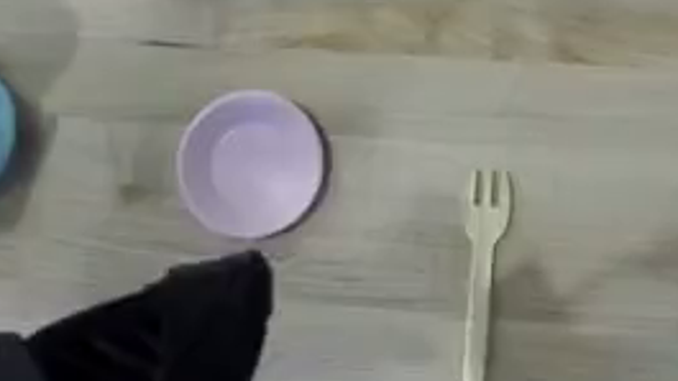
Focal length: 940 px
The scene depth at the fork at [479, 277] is 481mm.
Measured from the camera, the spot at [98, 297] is 528mm away.
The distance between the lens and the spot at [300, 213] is 496mm.
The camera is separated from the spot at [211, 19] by 535mm.
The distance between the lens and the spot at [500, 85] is 493mm.
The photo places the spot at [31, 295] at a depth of 539mm.
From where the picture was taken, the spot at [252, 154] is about 515mm away.
